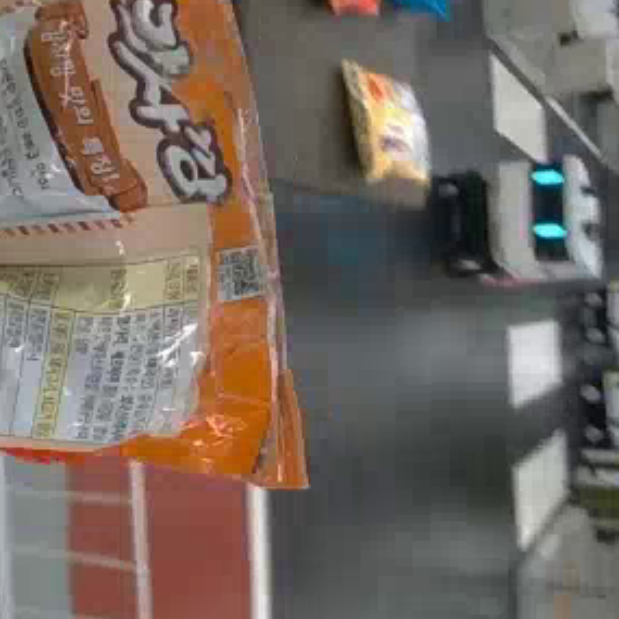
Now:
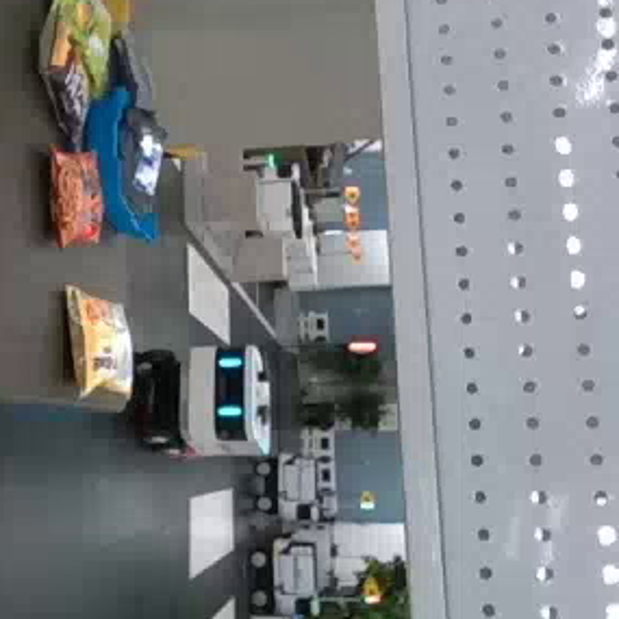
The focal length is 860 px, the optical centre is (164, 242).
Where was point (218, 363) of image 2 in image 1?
[532, 179]
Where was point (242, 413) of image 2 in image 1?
[564, 232]
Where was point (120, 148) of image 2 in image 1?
out of view
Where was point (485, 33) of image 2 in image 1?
out of view
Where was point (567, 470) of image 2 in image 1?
out of view
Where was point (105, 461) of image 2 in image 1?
[411, 288]
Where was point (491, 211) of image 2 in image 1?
out of view
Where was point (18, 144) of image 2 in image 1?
out of view
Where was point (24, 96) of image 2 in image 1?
out of view
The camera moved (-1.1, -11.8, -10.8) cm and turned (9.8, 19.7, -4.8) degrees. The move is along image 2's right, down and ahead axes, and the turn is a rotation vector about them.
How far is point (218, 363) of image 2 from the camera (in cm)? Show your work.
In image 1: (532, 179)
Lens distortion: small
Corrected for the turn = (532, 179) rotated by (-9.8, -19.7, 4.8) degrees = (214, 344)
Parallax in y = 344 − 363 = -19 px
Pixels from centre = 344 − 242 = 102 px
Depth = (focal length × move down − pixels from centre × move ahead) / parallax = (860 × (-11.8) − 102 × (-10.8)) / (-19) = (-10148 − (-1101.6)) / (-19) = -9046.4 / (-19) = 476.1 cm
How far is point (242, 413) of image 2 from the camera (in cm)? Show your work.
In image 1: (564, 232)
Lens distortion: small
Corrected for the turn = (564, 232) rotated by (-9.8, -19.7, 4.8) degrees = (239, 395)
Parallax in y = 395 − 413 = -18 px
Pixels from centre = 395 − 242 = 153 px
Depth = (focal length × move down − pixels from centre × move ahead) / parallax = (860 × (-11.8) − 153 × (-10.8)) / (-18) = (-10148 − (-1652.4)) / (-18) = -8495.6 / (-18) = 472.0 cm
